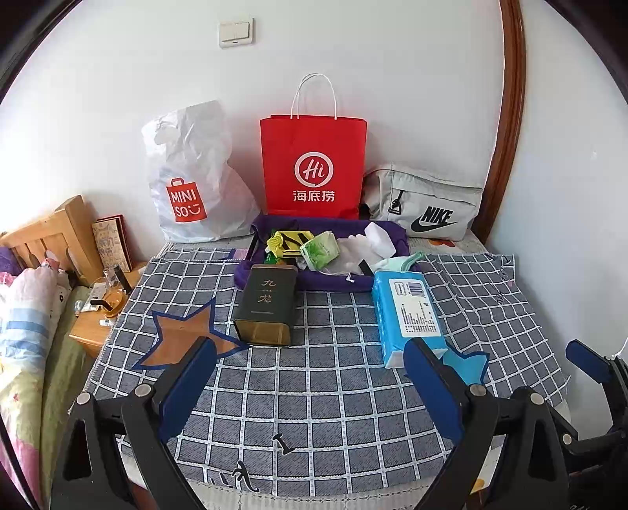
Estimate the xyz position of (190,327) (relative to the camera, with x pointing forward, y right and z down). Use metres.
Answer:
(0.364, -0.202, 0.092)

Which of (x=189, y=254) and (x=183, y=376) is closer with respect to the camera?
(x=183, y=376)

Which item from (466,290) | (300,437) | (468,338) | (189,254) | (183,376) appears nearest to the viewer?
(183,376)

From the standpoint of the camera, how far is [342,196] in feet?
1.791

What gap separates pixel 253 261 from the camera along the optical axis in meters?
0.482

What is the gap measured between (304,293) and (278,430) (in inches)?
9.66

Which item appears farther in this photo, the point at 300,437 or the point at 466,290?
the point at 466,290

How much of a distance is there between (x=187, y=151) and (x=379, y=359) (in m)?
0.502

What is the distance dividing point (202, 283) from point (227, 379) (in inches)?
8.50

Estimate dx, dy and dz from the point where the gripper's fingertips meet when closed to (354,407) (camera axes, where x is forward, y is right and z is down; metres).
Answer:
(0.150, 0.059, 0.143)

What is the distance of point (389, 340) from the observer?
12.18 inches

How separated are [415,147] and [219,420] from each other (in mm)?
759

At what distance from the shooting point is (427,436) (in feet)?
0.789

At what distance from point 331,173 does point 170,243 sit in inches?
17.17

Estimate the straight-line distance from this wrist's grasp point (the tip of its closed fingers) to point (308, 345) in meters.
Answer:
0.237

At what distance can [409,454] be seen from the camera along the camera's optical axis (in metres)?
0.224

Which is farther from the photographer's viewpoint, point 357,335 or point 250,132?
point 250,132

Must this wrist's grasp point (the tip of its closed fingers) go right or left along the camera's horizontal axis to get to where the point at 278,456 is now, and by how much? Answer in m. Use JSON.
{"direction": "left", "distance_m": 0.039}

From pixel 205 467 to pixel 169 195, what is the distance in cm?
50.8

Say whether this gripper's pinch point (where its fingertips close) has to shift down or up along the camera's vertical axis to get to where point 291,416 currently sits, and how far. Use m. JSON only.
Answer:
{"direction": "down", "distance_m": 0.150}

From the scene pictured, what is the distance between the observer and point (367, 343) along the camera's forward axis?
0.361 metres

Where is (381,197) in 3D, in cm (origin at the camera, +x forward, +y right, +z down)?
(56.5, 17.7, -18.7)

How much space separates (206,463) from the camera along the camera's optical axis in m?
0.207

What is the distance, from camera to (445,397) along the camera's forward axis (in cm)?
6.8

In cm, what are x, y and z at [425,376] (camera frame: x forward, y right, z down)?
(8.6, 4.8, 4.3)

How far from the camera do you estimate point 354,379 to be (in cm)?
31.4

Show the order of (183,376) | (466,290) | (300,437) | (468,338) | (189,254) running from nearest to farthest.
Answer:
(183,376) → (300,437) → (468,338) → (466,290) → (189,254)
